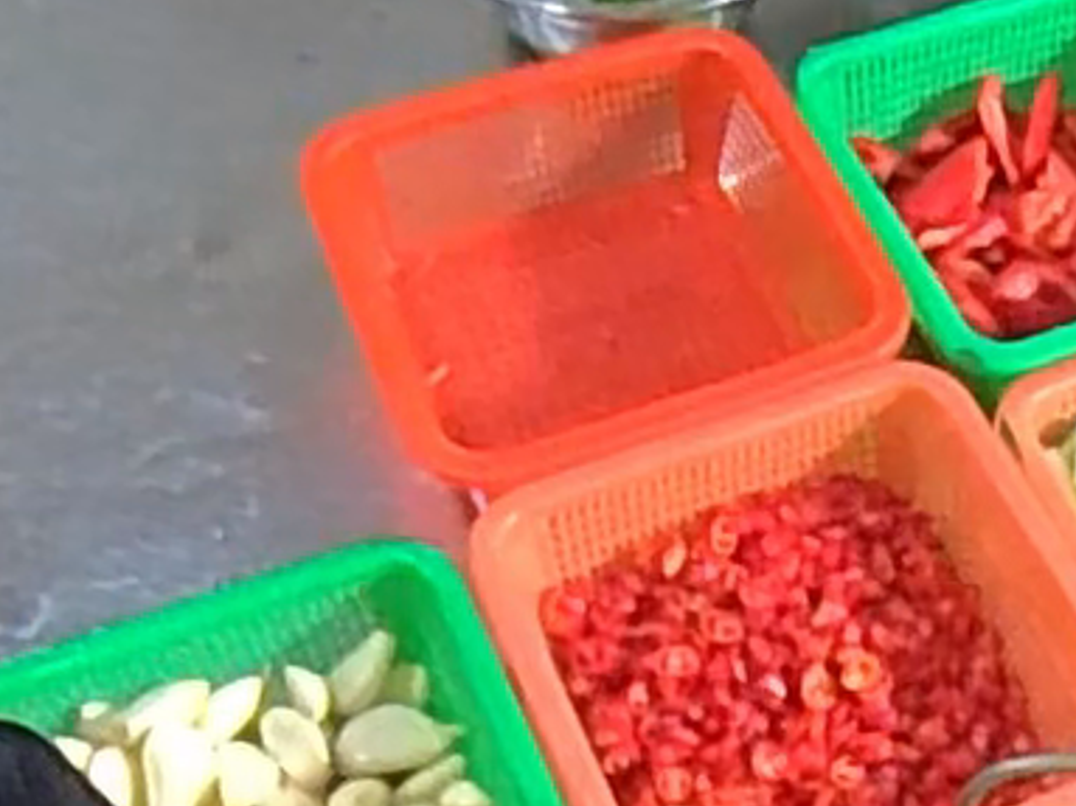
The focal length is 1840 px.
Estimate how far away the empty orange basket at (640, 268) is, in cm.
66.9
